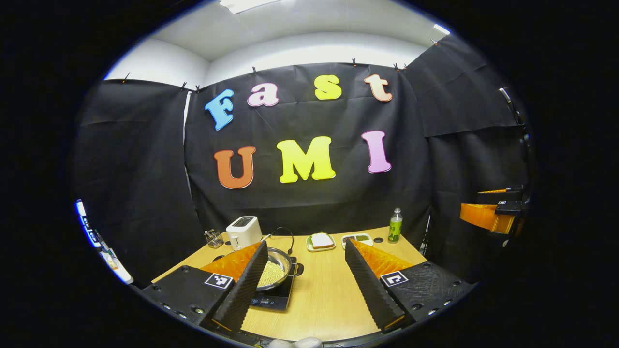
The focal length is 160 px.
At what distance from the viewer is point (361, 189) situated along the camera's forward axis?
0.929 m

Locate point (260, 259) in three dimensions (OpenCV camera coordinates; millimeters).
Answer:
(-44, 87, 117)

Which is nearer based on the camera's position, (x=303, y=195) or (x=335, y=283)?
(x=335, y=283)

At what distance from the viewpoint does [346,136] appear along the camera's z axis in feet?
3.009

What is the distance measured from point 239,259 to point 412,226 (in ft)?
3.865

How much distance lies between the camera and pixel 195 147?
0.912m

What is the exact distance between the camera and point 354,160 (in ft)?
3.032

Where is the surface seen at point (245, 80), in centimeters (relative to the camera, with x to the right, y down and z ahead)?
(-49.7, -85.8, 92.4)

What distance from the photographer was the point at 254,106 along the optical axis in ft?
3.079

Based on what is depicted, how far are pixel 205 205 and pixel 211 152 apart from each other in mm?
446

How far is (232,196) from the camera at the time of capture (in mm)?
948

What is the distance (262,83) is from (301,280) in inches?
53.34

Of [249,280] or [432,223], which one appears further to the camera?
[432,223]

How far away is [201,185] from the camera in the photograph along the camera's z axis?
91.3 cm

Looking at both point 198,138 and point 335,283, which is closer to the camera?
point 335,283

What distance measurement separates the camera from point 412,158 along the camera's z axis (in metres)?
0.861

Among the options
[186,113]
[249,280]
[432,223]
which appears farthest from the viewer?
[186,113]

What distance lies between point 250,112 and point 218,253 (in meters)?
1.019

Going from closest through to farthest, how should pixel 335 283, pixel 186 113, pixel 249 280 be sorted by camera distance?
pixel 249 280 < pixel 335 283 < pixel 186 113

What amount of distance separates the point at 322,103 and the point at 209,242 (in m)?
1.186

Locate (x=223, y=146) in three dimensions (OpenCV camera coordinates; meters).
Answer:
(-0.591, -0.235, 0.939)

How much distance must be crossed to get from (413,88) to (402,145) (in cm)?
55.9

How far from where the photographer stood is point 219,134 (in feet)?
3.064
